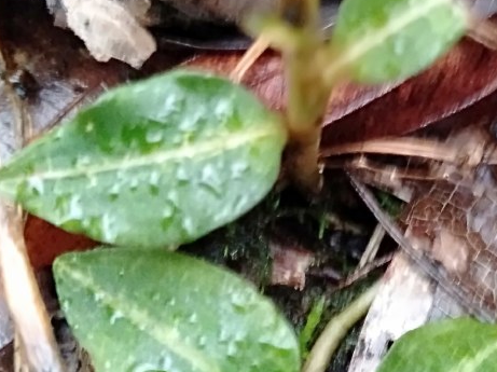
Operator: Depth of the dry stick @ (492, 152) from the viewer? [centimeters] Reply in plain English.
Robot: Relative to the camera, the dry stick @ (492, 152) sits at a depth of 14.7 centimeters.
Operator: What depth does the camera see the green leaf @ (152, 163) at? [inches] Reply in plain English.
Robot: The z-distance from the camera to the green leaf @ (152, 163) is 5.0 inches.
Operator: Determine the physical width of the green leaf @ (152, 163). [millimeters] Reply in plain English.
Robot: The green leaf @ (152, 163) measures 15 millimeters across.
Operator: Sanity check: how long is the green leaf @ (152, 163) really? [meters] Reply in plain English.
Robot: End to end, the green leaf @ (152, 163) spans about 0.027 meters.
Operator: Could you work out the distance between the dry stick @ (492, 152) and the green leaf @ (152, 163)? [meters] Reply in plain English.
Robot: The straight-line distance between the dry stick @ (492, 152) and the green leaf @ (152, 163) is 0.039 meters.
